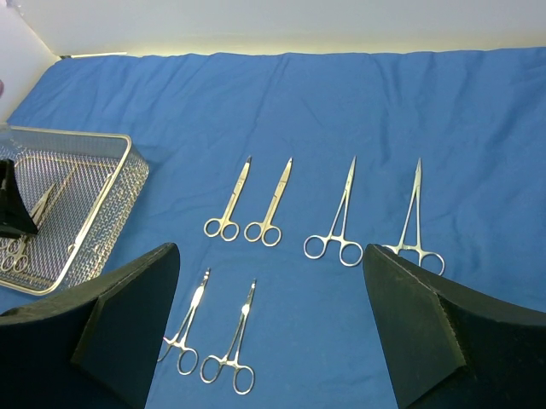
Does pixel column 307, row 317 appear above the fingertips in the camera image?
no
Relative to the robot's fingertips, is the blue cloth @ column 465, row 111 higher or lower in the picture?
higher
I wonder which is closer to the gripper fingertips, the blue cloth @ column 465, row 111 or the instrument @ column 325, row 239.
the instrument
